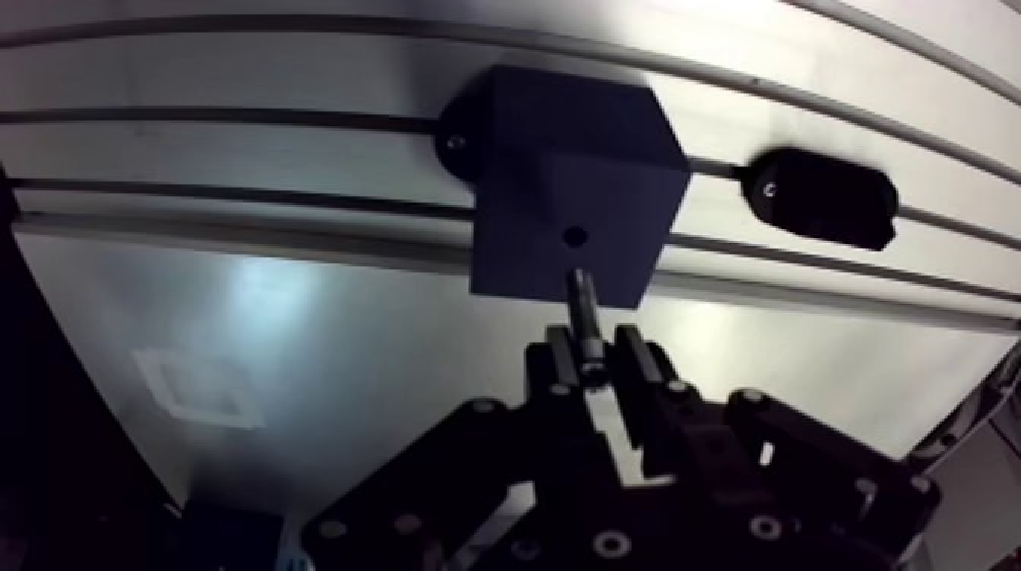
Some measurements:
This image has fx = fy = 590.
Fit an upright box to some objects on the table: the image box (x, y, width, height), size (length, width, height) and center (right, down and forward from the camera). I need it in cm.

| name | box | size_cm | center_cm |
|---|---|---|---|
| black plastic part | [741, 149, 158, 102] | [9.9, 3.7, 3.5] | [16.9, -4.5, 26.8] |

